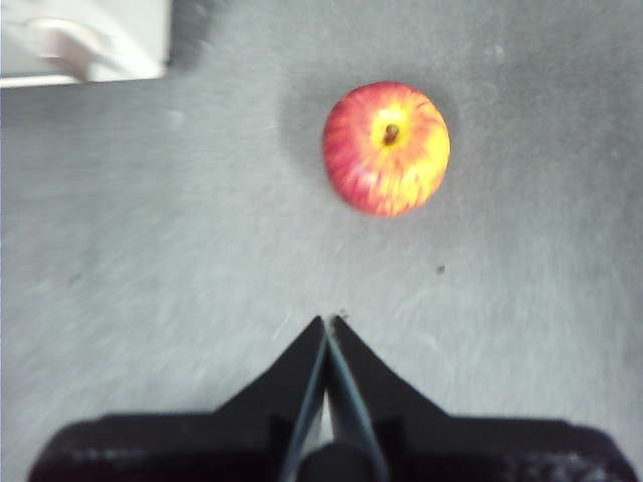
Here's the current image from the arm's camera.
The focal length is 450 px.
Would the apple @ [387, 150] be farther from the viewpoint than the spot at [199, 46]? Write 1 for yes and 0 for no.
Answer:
0
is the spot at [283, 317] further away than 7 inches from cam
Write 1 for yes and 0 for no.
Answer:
1
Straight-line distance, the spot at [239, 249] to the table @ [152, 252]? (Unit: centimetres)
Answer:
6.0
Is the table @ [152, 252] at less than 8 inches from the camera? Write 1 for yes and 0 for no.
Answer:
0
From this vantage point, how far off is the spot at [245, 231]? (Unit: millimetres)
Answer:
306
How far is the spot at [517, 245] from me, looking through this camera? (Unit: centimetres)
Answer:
29.0
